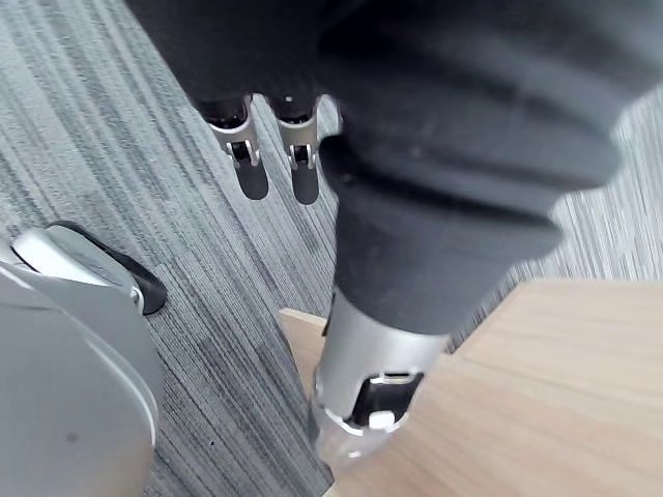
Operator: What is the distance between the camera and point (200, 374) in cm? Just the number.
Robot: 55.8
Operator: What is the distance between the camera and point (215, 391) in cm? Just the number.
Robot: 57.1
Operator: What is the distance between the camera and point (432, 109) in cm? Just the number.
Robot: 3.9
